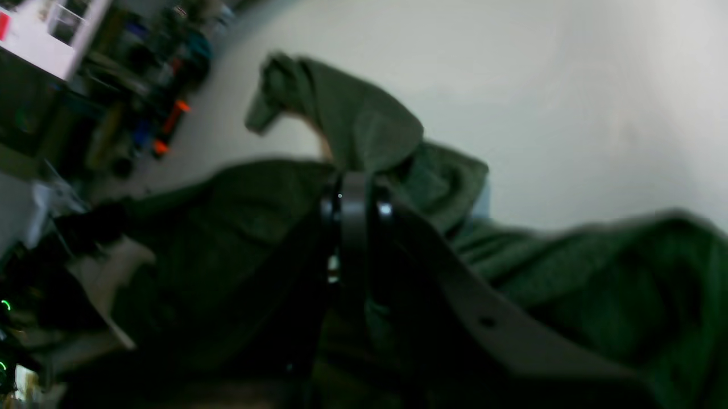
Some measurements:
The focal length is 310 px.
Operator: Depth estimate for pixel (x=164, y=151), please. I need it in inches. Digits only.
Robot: 25.5
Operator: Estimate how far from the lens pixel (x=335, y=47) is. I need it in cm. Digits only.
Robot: 36.4
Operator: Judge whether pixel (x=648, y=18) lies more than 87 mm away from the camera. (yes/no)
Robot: Yes
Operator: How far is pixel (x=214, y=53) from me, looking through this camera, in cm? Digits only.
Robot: 64.7
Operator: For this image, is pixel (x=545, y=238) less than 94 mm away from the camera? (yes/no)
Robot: No
